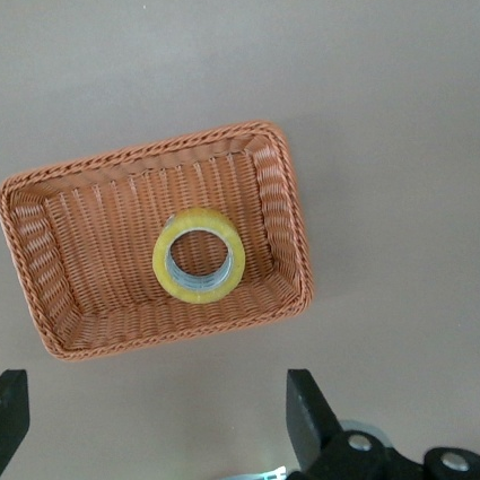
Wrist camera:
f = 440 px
depth from camera for the brown basket near (84, 220)
Reply in plain English.
Answer:
Relative to the camera, the brown basket near (84, 220) sits at a depth of 0.565 m.
Shift the hand to face the brown basket near (84, 220): how much over and up or down? Reply in plain English.
Answer:
The gripper is lined up with the brown basket near (84, 220) once it moves 0.122 m left and 0.018 m up.
